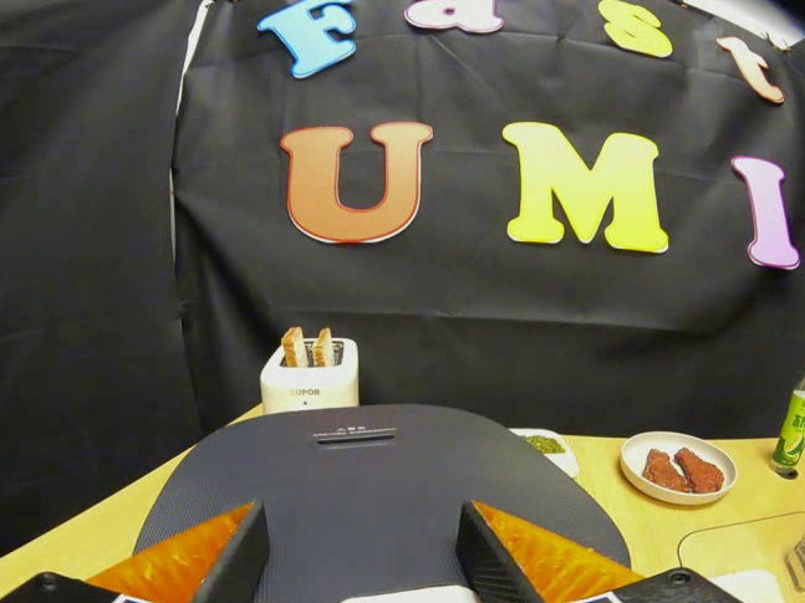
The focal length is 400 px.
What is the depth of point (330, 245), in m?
0.714
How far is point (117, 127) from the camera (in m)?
0.566
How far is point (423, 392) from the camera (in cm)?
74.0
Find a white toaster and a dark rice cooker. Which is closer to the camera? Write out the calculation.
White toaster: pixel (310, 376), depth: about 46.1 cm
Dark rice cooker: pixel (377, 484), depth: about 18.7 cm
Depths: 18.7 < 46.1
Closer to the camera: dark rice cooker
